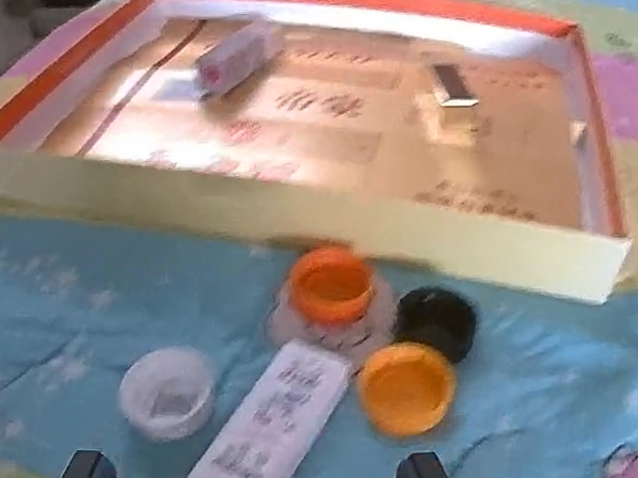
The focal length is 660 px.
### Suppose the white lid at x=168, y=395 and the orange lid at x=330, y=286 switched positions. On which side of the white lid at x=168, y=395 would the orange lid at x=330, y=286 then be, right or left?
Left.

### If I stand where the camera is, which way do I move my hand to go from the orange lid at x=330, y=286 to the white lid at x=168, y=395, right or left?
Left.

